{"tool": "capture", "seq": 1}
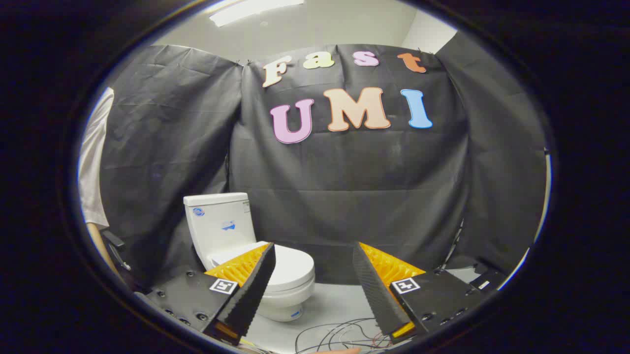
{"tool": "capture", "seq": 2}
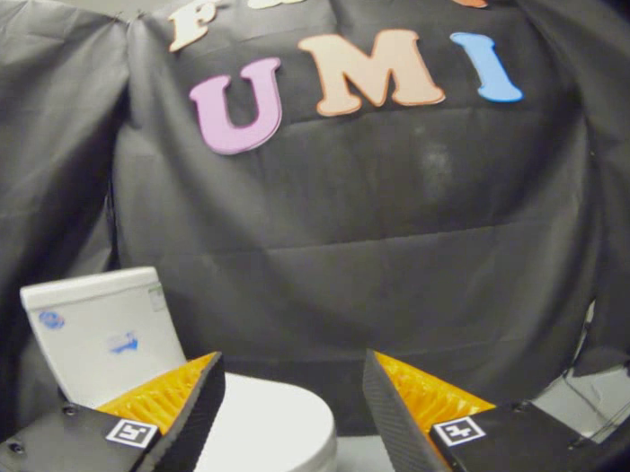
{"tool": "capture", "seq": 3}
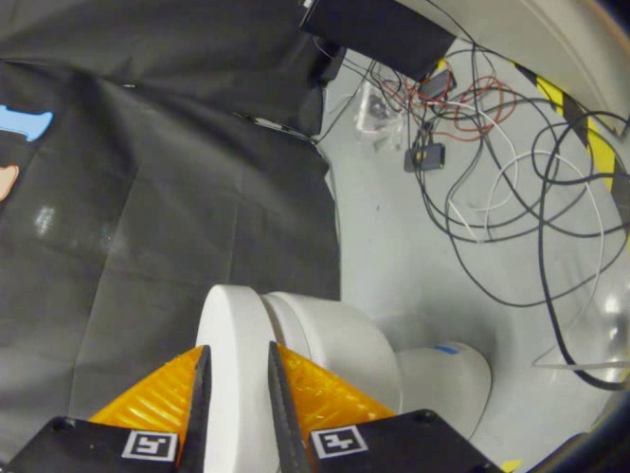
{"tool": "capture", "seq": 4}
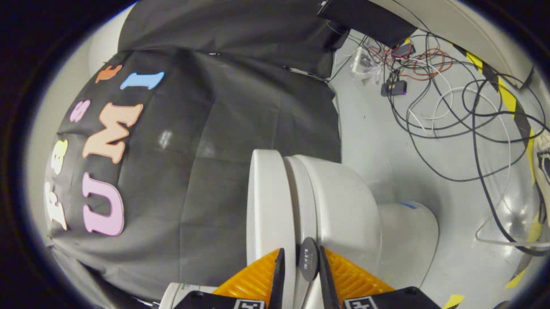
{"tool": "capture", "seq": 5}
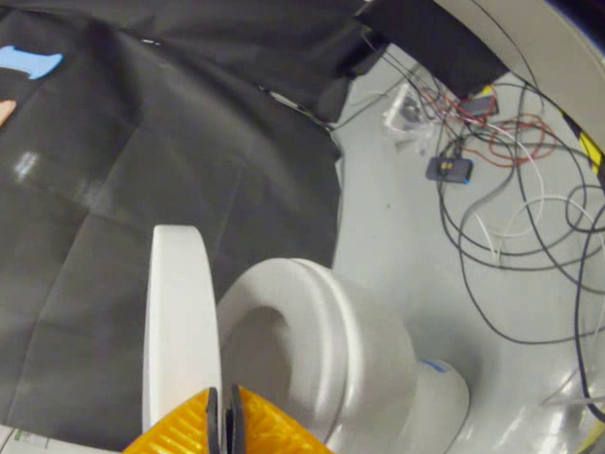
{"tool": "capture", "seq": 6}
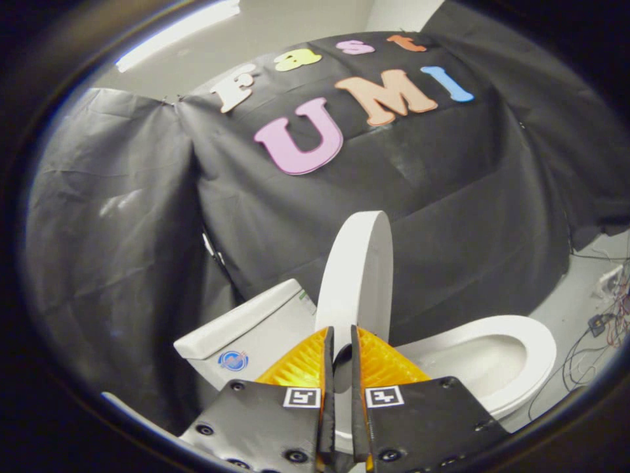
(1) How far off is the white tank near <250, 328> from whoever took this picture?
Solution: 26.9 centimetres
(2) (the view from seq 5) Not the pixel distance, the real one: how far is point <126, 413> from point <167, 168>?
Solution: 67.2 centimetres
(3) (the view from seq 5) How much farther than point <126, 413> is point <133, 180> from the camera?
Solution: 18.7 centimetres
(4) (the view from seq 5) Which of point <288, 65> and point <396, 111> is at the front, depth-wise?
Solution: Point <396, 111>
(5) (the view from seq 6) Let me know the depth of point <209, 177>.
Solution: 78.4 centimetres
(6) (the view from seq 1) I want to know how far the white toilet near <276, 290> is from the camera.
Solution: 36.4 centimetres
